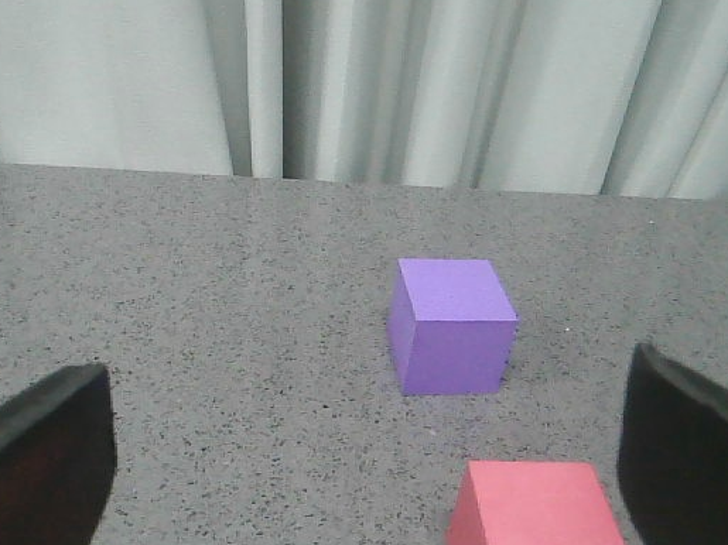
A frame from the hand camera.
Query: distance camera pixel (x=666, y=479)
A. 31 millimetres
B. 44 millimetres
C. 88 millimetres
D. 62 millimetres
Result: C
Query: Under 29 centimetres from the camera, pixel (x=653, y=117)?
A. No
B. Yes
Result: A
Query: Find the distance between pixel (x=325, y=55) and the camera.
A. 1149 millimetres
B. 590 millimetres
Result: B
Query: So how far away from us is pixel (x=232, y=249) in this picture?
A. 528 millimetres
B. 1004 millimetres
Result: A
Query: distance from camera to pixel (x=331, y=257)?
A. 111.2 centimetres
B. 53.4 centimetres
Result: B
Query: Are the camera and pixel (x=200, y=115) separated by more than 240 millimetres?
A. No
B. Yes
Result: B
